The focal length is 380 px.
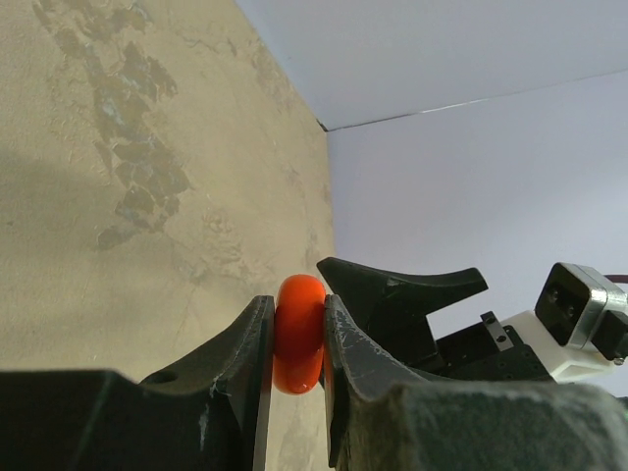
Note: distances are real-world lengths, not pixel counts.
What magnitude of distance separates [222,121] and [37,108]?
21.2cm

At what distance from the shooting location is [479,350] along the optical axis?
0.838 feet

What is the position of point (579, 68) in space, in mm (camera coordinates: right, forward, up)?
(495, 717, 324)

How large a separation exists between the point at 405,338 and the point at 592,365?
0.367 feet

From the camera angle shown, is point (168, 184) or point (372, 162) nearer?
point (168, 184)

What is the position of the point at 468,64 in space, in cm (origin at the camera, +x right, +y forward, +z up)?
(27.1, 68.4, 31.6)

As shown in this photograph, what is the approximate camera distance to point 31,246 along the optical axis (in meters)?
0.20

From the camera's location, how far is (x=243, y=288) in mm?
413

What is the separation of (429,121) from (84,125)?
72.5cm

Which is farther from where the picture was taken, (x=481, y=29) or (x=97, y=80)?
(x=481, y=29)

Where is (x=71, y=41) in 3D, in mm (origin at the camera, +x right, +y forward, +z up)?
(-157, 238, 125)

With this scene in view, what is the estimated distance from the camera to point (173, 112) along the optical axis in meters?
0.33

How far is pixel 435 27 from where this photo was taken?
1.934ft

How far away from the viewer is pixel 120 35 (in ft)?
0.92

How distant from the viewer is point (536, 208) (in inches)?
28.54

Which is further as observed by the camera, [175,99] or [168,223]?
[175,99]

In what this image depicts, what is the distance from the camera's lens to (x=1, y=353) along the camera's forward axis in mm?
181

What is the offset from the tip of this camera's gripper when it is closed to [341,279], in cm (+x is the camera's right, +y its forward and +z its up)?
(2.5, 12.6, -0.4)

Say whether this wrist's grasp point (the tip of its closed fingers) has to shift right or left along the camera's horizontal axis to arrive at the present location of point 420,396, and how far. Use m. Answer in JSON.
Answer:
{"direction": "right", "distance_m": 0.017}

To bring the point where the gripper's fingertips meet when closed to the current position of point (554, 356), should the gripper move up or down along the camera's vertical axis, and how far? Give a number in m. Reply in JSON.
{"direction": "down", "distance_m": 0.043}

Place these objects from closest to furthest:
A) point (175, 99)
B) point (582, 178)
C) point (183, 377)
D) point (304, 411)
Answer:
point (183, 377) < point (175, 99) < point (304, 411) < point (582, 178)

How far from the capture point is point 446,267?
2.465 feet

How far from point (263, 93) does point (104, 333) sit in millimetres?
397

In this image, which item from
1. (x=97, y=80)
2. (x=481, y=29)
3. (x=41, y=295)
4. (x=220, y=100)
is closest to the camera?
(x=41, y=295)

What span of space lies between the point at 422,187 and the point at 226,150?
19.64 inches

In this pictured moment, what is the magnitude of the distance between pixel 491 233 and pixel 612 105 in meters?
0.34

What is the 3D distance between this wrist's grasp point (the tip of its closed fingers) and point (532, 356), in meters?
0.15
